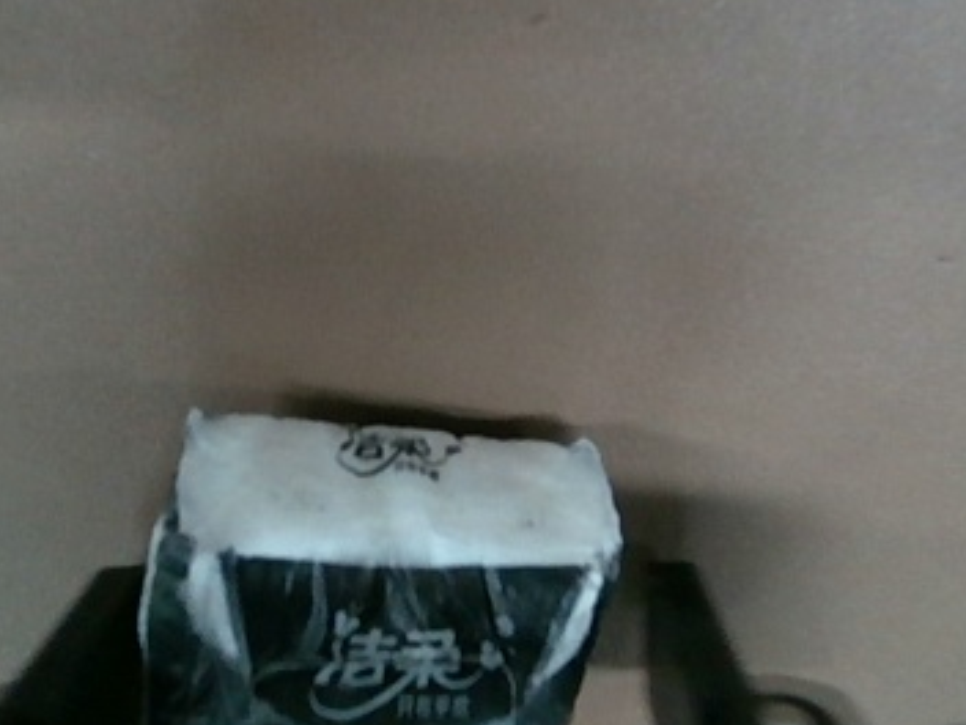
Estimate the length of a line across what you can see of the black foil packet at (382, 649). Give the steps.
Real size ~ 4.8 cm
Endpoints: (142, 638), (586, 659)
Size in pixels = sqrt((586 - 142)**2 + (659 - 638)**2) = 444 px
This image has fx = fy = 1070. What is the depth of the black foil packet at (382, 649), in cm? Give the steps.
Depth = focal length * real size / size in pixels = 1070 * 4.8 / 444 = 11.6 cm
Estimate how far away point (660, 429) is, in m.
0.14
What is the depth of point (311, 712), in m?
0.11
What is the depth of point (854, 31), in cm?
12.4
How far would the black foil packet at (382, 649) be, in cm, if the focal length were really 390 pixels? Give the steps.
Depth = focal length * real size / size in pixels = 390 * 4.8 / 444 = 4.2 cm
